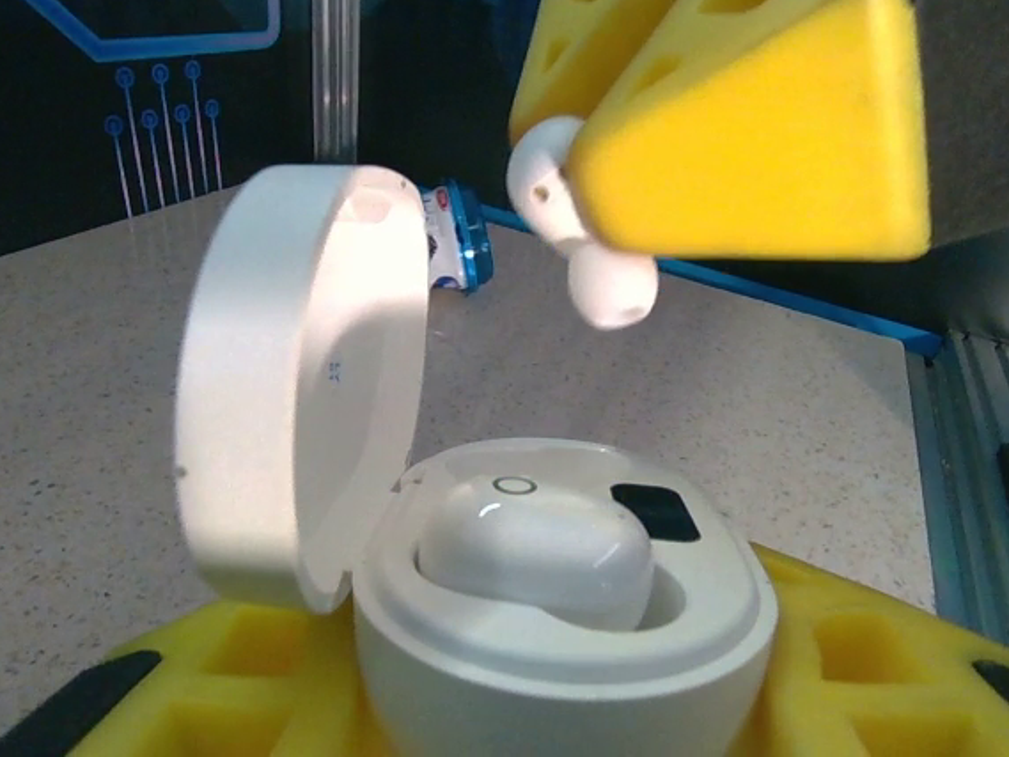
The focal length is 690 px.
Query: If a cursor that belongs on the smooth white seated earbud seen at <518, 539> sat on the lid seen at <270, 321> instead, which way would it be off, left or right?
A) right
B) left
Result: B
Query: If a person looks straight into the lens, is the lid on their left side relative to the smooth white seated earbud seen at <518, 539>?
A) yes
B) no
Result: B
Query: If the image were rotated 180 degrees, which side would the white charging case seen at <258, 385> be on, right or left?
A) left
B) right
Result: B
